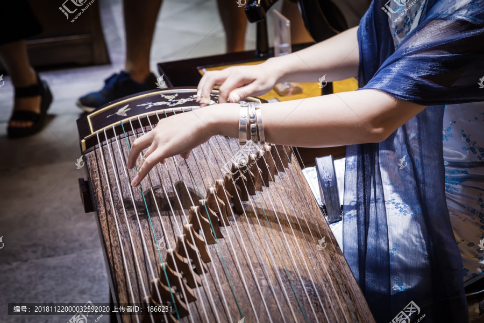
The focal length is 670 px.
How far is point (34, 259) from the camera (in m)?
1.528
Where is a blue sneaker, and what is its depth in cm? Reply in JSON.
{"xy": [115, 90], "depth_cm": 186.8}
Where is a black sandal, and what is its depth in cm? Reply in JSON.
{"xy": [29, 114], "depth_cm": 192.9}
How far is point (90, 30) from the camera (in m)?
2.202
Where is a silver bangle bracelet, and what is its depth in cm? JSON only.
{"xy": [242, 123], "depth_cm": 102.5}
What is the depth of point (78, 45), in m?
2.219
